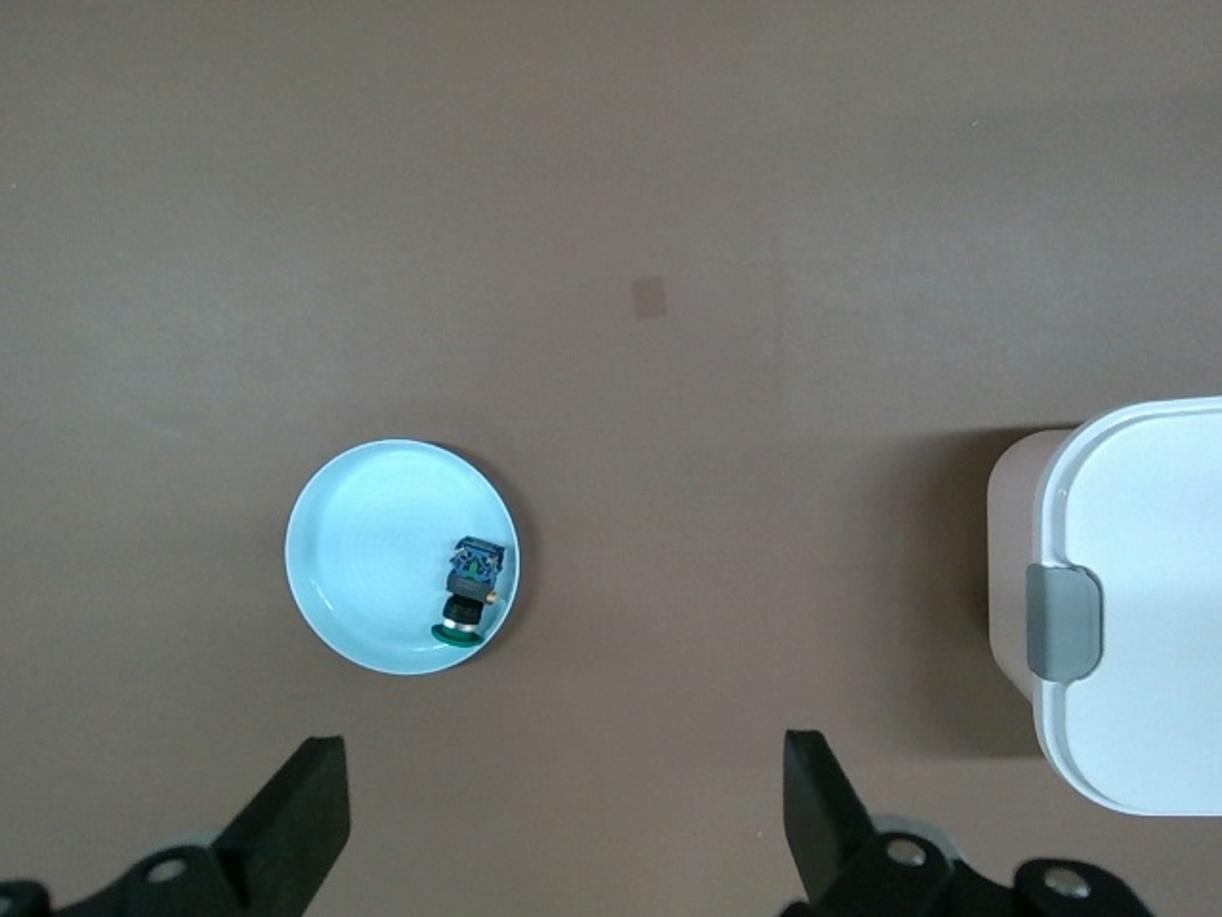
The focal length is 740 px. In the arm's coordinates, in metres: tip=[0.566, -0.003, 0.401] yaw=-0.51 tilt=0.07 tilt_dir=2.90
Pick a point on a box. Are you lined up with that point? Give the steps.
Box: at (1148, 612)
Going straight down, the gripper lands at: (642, 489)
Gap right in the image ≈ 0.285 m
Gap up in the image ≈ -0.050 m
Image right, in the arm's axes = (cos(yaw), sin(yaw)) = (cos(-0.51), sin(-0.51)) = (0.873, -0.488)
Image up, in the arm's axes = (-sin(yaw), cos(yaw)) = (0.488, 0.873)
Move = gap right * image right + gap up * image up = 0.285 * (0.873, -0.488) + (-0.050) * (0.488, 0.873) = (0.224, -0.183) m
New position = tip + move = (0.566, -0.003) + (0.224, -0.183) = (0.790, -0.186) m
Distance to move = sqrt(0.224^2 + (-0.183)^2) = 0.289 m
Lined up (within 0.02 m)? 0.289 >= 0.02, so no
